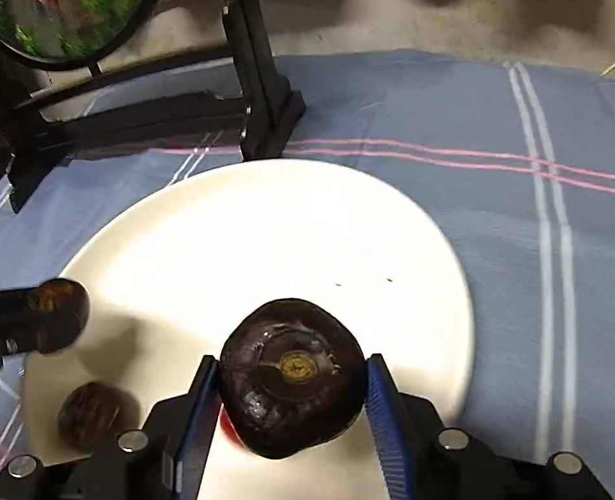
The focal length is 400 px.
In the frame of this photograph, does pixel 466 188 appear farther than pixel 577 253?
Yes

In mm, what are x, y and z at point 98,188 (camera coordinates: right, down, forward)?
(-217, -66, 369)

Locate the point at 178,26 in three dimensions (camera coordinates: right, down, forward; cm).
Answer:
(-36.2, -64.3, 95.9)

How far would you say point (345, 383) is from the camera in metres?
0.108

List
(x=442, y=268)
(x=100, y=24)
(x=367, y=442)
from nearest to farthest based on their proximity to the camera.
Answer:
(x=367, y=442) < (x=442, y=268) < (x=100, y=24)

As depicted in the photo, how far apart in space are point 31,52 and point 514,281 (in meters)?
0.487

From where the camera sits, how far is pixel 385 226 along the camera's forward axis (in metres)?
0.227

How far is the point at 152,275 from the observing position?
0.856 feet

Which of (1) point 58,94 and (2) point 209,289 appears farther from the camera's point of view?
(1) point 58,94

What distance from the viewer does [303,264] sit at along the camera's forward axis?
24.2 cm

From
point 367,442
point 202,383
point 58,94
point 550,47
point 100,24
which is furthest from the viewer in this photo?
point 550,47

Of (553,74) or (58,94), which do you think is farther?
(58,94)

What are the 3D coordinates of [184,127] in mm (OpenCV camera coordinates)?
(-117, -119, 356)

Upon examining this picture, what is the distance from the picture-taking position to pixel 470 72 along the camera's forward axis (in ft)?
1.158

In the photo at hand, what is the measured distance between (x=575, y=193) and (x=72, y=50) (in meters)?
0.452

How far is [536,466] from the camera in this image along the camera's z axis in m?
0.070

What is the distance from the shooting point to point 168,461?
70 mm

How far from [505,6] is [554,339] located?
32.47 inches

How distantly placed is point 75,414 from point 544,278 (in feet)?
0.854

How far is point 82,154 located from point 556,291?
0.519 metres

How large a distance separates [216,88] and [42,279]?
0.758 feet

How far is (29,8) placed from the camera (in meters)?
0.272

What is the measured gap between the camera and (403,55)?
41.3cm
